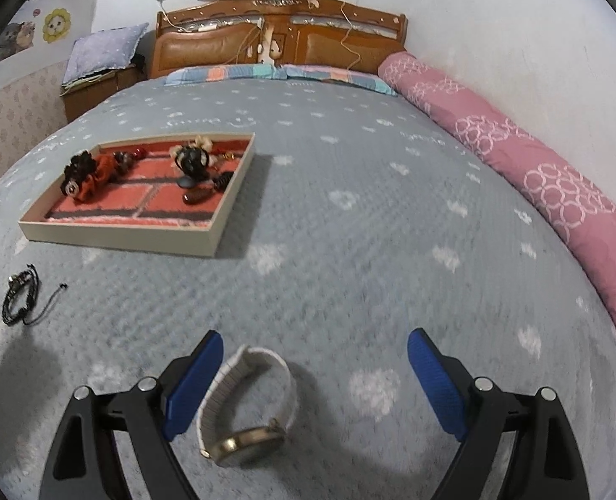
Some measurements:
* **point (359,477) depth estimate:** 0.110 m
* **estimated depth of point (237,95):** 0.775 m
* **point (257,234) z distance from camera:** 0.260 m
